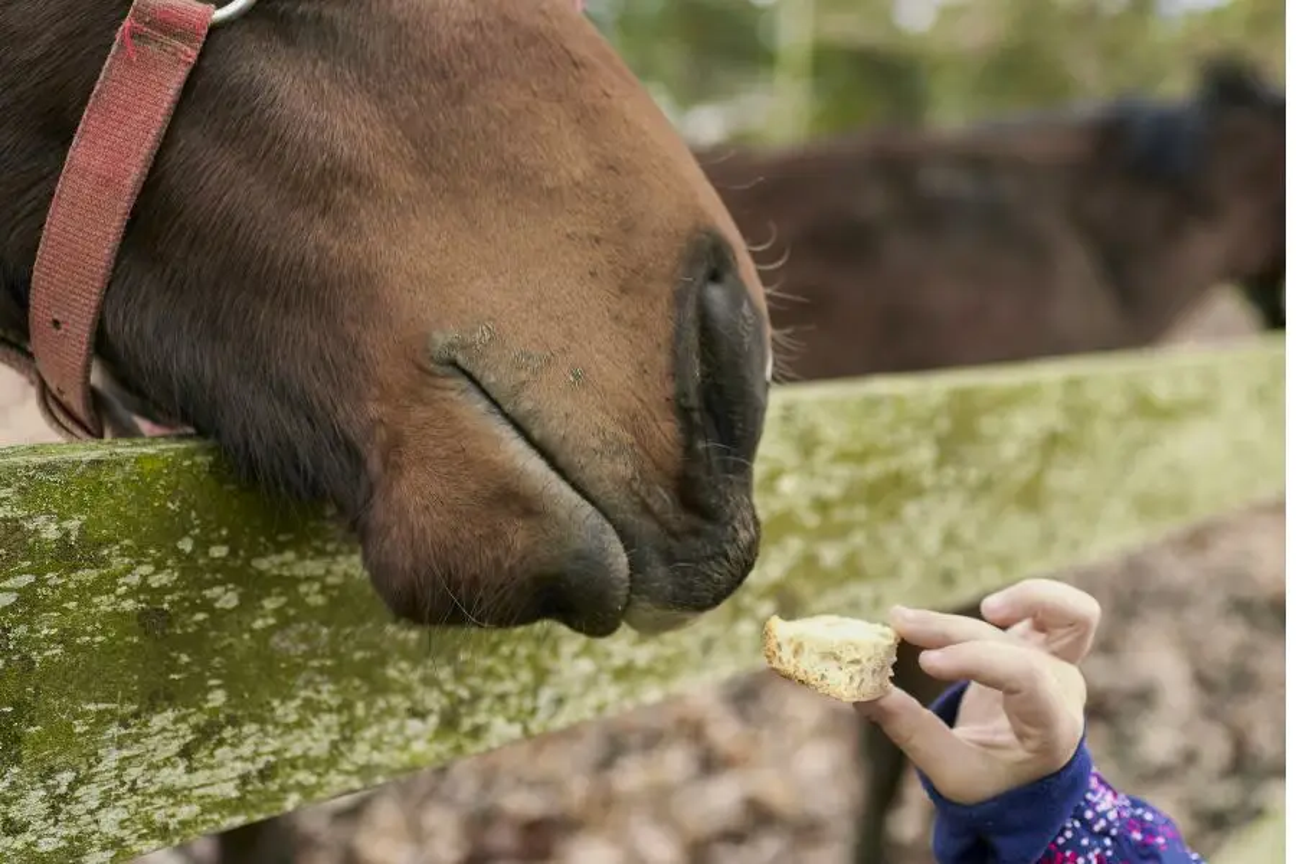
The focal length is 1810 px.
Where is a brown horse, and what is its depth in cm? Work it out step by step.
Position in the image: (1018, 231)
Endpoints: (759, 248), (1282, 192)
Apparent span = √((1282 − 759)² + (248 − 192)²) = 526 px
Real span ≈ 130.0 cm
Distance from the camera = focal length × real span / apparent span = 1810 × 130.0 / 526 = 447.3 cm
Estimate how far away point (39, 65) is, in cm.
153.4
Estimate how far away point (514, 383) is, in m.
1.44
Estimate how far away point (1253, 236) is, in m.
5.23
